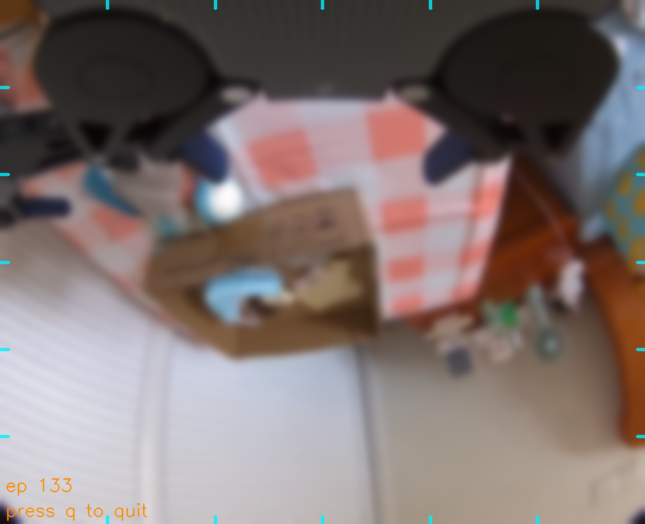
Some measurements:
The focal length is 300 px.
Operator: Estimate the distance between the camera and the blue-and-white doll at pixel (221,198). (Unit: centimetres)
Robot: 25.3
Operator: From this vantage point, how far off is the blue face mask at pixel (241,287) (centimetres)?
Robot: 32.0
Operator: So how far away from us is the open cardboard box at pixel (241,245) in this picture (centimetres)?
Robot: 28.4
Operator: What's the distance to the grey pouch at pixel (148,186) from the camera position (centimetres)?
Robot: 24.5
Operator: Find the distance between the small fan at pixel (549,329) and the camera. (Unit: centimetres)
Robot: 59.0
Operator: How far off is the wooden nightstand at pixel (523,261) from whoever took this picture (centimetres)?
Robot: 55.0
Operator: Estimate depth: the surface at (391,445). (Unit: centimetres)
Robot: 87.6
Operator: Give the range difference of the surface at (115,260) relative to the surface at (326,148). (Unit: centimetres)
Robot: 8.2
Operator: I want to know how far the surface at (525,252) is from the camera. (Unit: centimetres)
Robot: 52.8
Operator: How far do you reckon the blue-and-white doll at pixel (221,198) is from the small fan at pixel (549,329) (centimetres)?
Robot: 78.0
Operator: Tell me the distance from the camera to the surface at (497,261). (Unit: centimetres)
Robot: 55.5
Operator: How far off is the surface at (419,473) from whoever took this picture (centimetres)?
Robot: 76.4
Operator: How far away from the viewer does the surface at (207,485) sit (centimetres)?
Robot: 42.8
